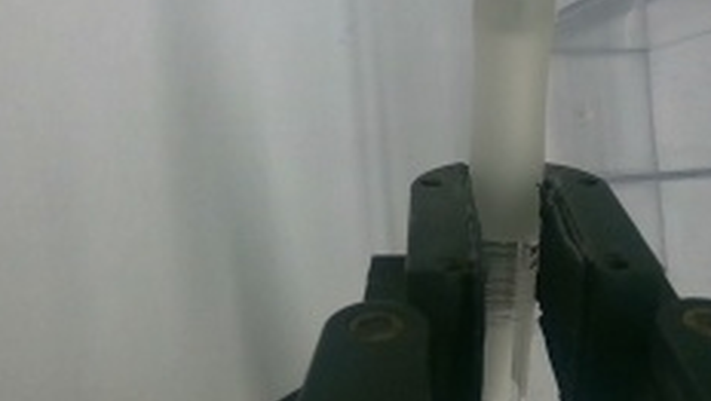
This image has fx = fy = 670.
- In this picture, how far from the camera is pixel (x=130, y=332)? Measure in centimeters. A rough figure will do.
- About 16 centimeters
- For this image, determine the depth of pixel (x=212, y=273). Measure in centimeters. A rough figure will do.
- About 17 centimeters
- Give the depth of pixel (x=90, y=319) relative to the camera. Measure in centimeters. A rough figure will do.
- About 16 centimeters
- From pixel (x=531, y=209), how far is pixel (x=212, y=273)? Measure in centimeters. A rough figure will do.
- About 10 centimeters
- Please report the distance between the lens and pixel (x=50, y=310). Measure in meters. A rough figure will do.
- About 0.16 meters
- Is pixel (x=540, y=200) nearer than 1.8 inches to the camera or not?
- No
